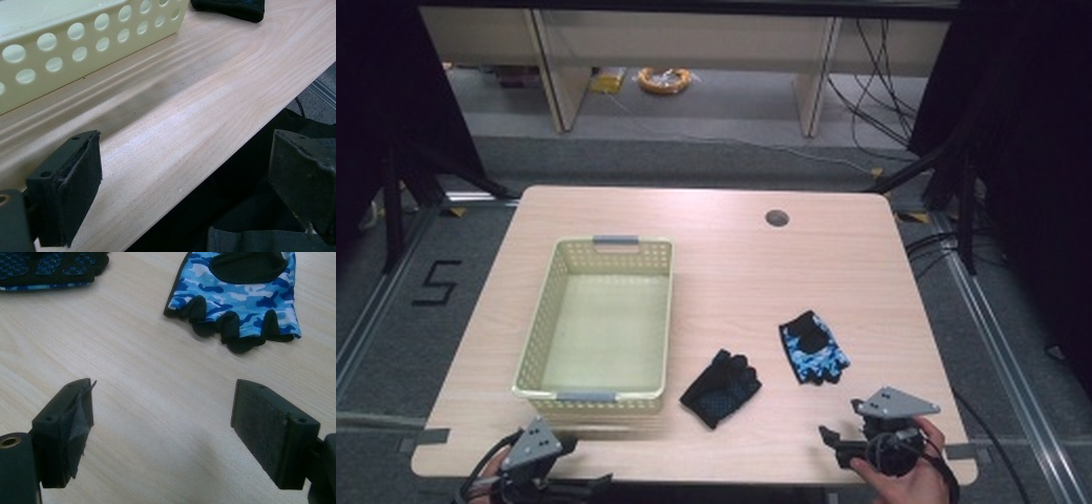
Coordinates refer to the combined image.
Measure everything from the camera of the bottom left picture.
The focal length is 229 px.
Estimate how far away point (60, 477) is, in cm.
6.8
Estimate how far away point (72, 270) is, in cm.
17.7
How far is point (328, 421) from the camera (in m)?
0.130
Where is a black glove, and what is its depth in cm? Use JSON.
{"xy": [24, 268], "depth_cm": 17.8}
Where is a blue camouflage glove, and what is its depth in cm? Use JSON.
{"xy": [239, 299], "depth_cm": 16.2}
